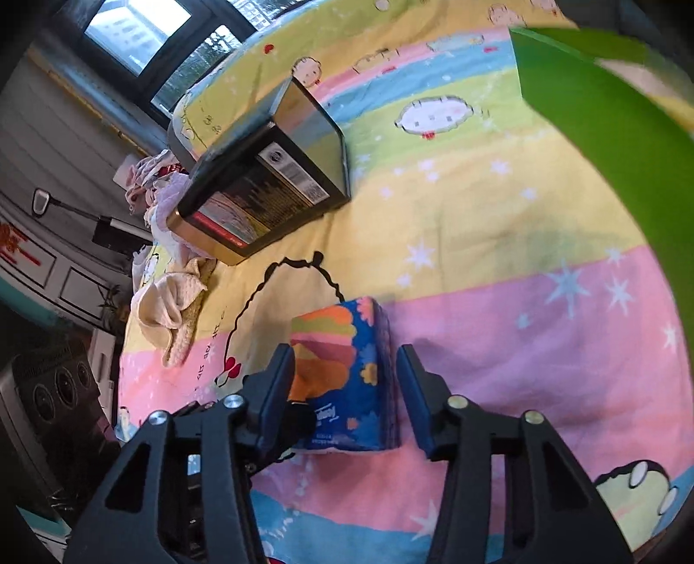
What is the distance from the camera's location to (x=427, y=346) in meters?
0.125

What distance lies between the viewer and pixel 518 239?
0.396 ft

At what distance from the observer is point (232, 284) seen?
0.804 ft

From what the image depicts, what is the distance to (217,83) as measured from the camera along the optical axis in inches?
17.30

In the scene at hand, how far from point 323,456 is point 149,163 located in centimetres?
89.9

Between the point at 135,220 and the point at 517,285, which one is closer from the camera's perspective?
the point at 517,285

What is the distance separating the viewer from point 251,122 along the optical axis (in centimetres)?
15.6

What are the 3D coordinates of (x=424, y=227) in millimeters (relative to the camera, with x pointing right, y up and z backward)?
(46, 35, -157)

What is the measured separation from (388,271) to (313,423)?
0.094 metres

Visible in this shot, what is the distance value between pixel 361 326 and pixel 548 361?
0.288ft

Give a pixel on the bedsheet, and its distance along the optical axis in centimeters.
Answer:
[499, 278], 11.9 centimeters

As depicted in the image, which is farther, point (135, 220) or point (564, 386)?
point (135, 220)

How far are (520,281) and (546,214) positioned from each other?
46mm

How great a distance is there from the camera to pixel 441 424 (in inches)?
2.75

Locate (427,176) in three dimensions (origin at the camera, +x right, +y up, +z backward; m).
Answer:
(0.056, 0.078, -0.175)

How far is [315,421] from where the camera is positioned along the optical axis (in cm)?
10.7

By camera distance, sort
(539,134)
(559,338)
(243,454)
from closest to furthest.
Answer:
(243,454)
(559,338)
(539,134)

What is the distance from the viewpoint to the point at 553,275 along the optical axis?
103 millimetres
